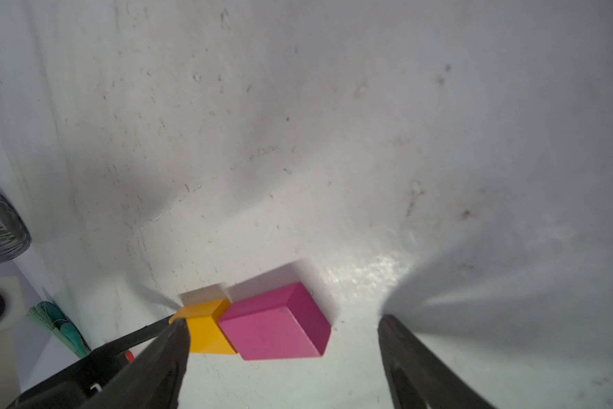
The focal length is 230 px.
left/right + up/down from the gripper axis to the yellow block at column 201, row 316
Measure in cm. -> left by 5.1 cm, then down by 3.9 cm
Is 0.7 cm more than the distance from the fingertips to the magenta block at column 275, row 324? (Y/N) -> N
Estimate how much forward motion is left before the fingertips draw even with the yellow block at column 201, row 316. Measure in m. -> ~0.036 m
